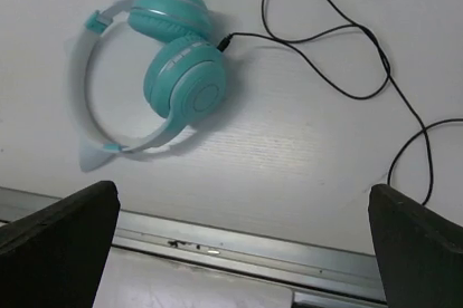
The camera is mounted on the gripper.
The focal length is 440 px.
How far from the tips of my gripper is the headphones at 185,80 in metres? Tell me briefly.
Around 0.282 metres, I'd say.
